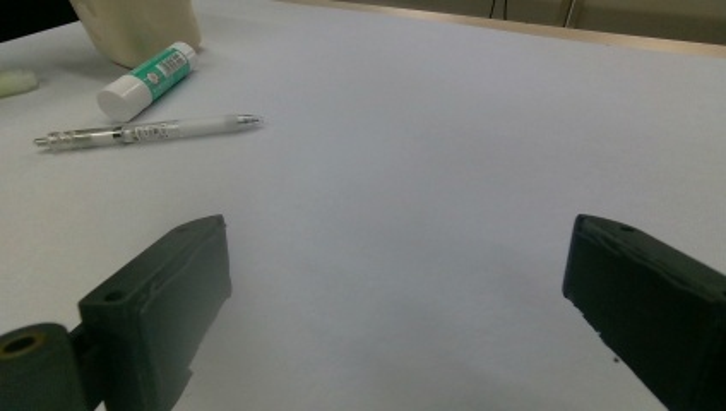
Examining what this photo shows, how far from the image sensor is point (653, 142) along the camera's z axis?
218 millimetres

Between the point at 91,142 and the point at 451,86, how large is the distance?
0.254 m

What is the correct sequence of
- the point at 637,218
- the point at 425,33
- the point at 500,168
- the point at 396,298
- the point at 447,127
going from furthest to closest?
the point at 425,33 > the point at 447,127 > the point at 500,168 > the point at 637,218 > the point at 396,298

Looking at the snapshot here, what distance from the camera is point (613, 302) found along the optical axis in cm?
7.8

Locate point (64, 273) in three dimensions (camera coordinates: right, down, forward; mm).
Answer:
(-135, 31, 168)

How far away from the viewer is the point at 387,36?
0.370m

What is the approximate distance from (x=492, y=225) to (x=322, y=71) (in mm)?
209

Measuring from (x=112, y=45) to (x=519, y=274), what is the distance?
0.370m

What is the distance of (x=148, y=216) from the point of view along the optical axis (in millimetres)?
192

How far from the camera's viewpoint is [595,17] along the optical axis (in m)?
1.233

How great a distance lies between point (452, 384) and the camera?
124mm

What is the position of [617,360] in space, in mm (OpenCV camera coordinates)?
(88, 54, 128)

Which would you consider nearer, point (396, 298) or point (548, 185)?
point (396, 298)

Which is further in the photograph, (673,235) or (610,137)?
(610,137)

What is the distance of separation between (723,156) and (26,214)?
1.256 ft

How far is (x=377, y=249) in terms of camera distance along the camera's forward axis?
170mm

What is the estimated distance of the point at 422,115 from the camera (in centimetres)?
25.5
